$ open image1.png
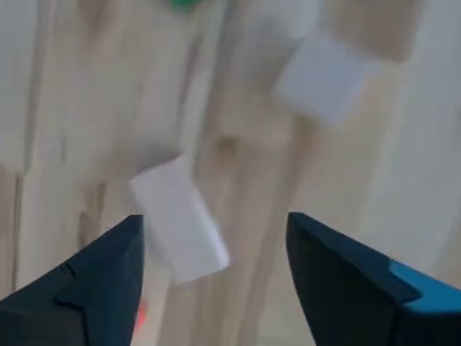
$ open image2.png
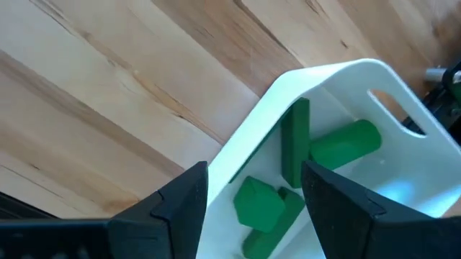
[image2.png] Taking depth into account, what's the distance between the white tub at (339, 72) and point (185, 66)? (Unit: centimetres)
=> 11.1 cm
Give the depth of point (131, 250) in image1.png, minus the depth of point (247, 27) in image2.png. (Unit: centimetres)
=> -9.5 cm
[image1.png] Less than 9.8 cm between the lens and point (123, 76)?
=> no
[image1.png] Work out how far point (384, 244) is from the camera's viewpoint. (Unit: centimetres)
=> 20.5 cm
